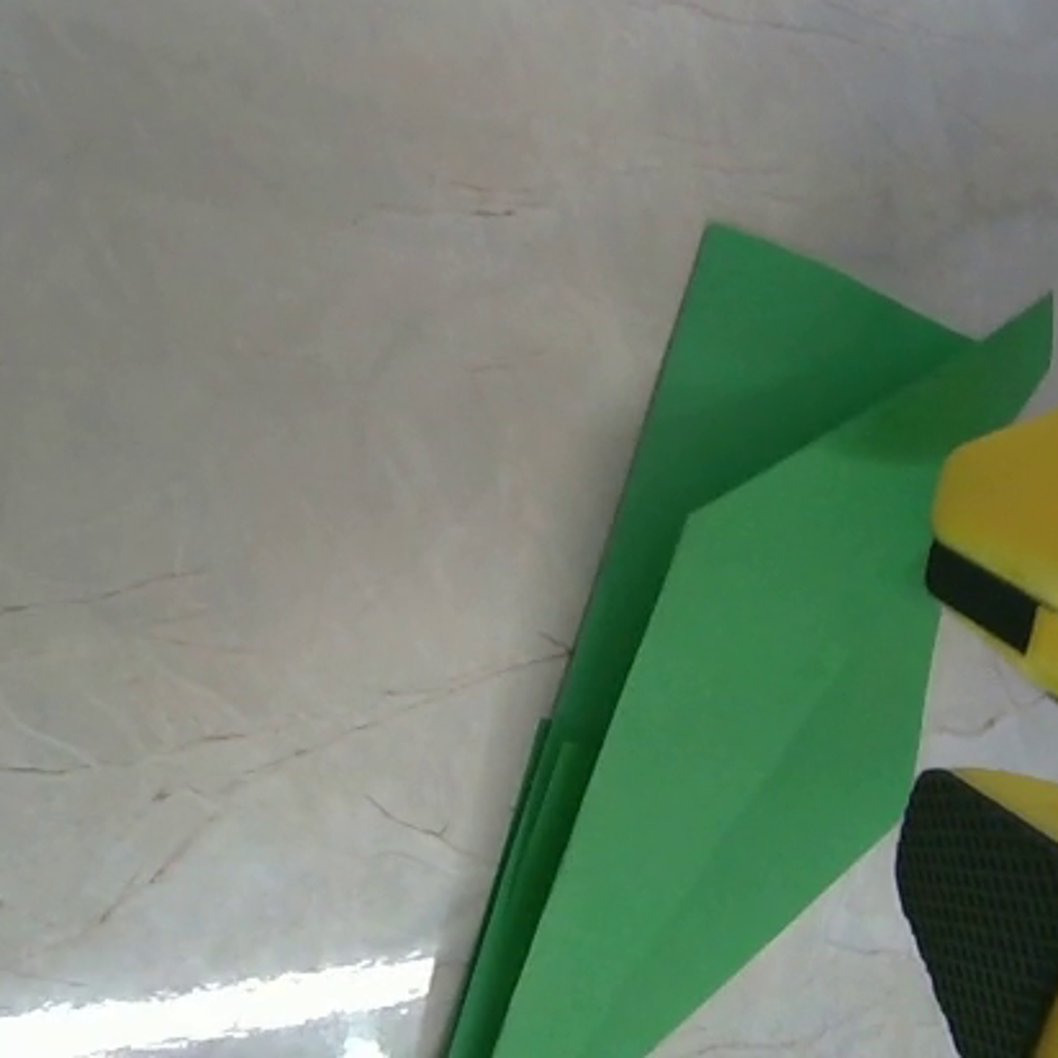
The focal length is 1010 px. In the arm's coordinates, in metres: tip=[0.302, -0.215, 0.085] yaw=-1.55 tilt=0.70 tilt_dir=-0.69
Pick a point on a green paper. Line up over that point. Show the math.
Green paper: pixel (758, 751)
Spot straight below the gripper: (182, 701)
Gap right in the image ≈ 0.108 m
Gap up in the image ≈ -0.019 m
Image right, in the arm's axes = (cos(yaw), sin(yaw)) = (cos(-1.55), sin(-1.55)) = (0.021, -1.000)
Image up, in the arm's axes = (-sin(yaw), cos(yaw)) = (1.000, 0.021)
Move = gap right · image right + gap up · image up = 0.108 · (0.021, -1.000) + (-0.019) · (1.000, 0.021) = (-0.017, -0.108) m
Goal = tip + move = (0.302, -0.215) + (-0.017, -0.108) = (0.285, -0.323) m
Distance to move = √((-0.017)² + (-0.108)²) = 0.109 m
Lined up before the move (within 0.02 m)? 0.109 ≥ 0.02, so no
